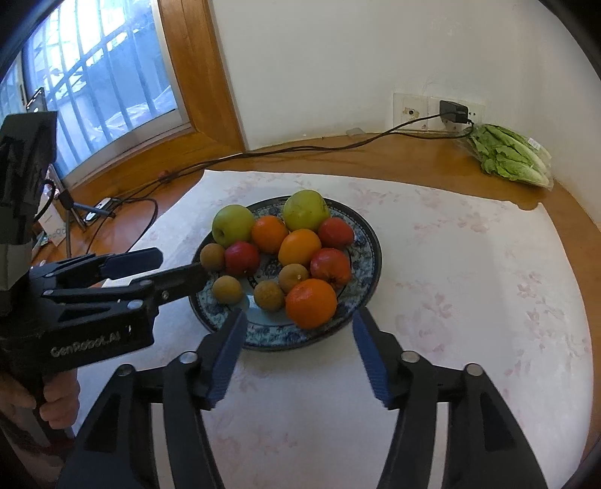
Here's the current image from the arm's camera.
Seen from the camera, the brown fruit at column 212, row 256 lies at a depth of 0.195 m.
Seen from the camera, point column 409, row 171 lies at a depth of 0.317 m.
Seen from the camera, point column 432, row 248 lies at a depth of 0.203 m.
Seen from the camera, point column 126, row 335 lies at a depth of 0.069 m.
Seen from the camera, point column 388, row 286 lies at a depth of 0.184 m.
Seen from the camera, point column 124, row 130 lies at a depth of 0.551 m.
